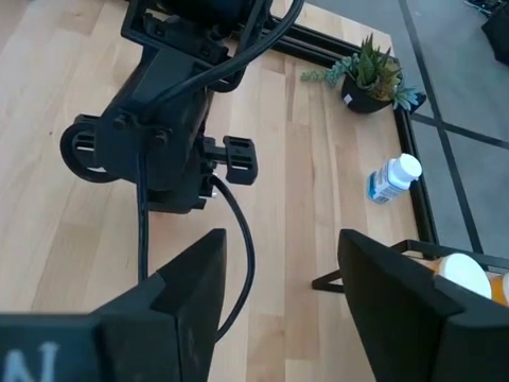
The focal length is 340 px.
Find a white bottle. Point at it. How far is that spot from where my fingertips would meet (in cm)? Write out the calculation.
Where the fingertips would meet: at (282, 247), depth: about 10.9 cm
White bottle: at (390, 179), depth: about 52.4 cm
Forward = object depth - fingertip depth = 52.4 - 10.9 = 41.5 cm
Right of the fingertips: about 20.6 cm
Down from the fingertips: about -3.3 cm
Total distance = sqrt(forward^2 + right^2 + down^2) = sqrt(41.5^2 + 20.6^2 + (-3.3)^2) = 46.4 cm
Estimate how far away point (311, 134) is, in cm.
59.3
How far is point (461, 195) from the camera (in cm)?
201.1
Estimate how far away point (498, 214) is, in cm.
204.2
